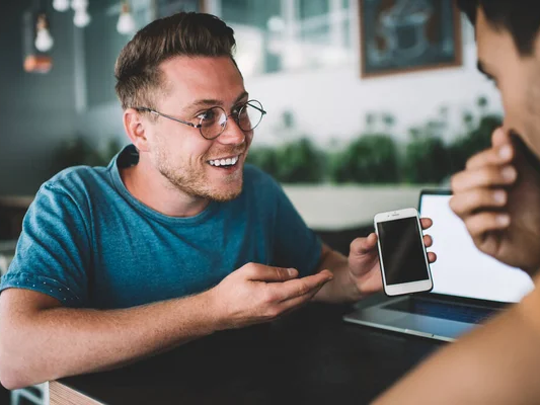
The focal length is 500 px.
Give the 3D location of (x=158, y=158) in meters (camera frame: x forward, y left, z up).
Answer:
(1.41, 0.32, 0.12)

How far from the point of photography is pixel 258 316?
3.29 feet

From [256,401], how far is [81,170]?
2.87ft

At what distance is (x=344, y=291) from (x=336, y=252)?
322 millimetres

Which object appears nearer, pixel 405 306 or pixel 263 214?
pixel 405 306

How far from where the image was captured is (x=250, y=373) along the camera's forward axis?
92 cm

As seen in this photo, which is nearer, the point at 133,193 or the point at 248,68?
the point at 133,193

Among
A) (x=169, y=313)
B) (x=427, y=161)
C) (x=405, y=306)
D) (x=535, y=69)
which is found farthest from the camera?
(x=427, y=161)

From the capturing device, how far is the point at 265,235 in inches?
62.4

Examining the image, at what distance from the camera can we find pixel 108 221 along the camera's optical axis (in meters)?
1.30

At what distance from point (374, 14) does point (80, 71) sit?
4.84 metres

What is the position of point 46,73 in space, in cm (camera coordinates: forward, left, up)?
(728, 328, 189)

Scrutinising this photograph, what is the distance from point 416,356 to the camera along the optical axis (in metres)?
0.99

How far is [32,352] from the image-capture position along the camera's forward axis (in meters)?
0.96

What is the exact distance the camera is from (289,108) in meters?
5.07

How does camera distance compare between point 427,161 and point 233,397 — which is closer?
point 233,397

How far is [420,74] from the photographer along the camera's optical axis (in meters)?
4.09

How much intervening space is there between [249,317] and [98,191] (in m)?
0.60

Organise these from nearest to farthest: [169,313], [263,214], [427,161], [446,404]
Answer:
[446,404]
[169,313]
[263,214]
[427,161]

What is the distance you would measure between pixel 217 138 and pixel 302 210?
333cm

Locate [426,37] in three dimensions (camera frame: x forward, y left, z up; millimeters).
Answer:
(4012, -1248, 1317)

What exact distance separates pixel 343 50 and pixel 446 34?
1.02 meters

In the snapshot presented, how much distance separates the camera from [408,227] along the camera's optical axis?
1.14 m
